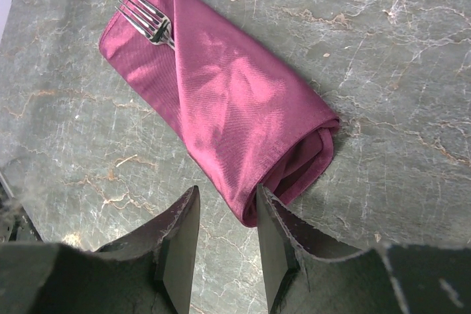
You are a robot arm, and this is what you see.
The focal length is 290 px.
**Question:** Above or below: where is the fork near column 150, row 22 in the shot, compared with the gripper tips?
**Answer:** Above

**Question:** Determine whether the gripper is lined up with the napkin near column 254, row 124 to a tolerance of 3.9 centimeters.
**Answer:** Yes

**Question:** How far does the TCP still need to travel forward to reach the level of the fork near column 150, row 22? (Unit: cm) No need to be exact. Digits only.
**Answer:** 18

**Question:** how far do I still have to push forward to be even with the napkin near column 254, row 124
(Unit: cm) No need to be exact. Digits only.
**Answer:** 4

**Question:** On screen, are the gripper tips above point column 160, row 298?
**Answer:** Yes

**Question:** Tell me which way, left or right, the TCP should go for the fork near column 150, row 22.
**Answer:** left

